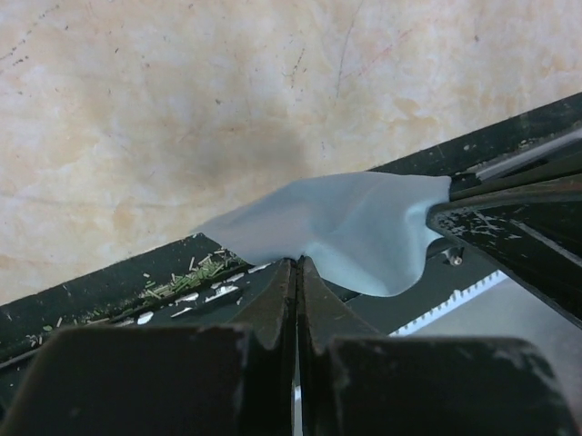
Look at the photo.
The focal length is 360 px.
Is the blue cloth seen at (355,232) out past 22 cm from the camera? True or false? false
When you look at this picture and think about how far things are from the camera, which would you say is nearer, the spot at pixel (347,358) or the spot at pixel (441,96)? The spot at pixel (347,358), by the look of it.
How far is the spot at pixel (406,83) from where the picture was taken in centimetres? About 31.7 cm from the camera.
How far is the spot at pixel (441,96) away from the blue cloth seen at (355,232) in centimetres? Roughly 23.9 cm in a straight line.
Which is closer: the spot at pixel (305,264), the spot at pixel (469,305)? The spot at pixel (305,264) is closer.
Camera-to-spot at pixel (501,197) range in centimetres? Estimated at 13.8 cm.
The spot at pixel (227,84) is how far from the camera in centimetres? 25.7 cm from the camera.
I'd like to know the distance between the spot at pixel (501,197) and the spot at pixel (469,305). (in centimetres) About 28.7 cm, straight-line.
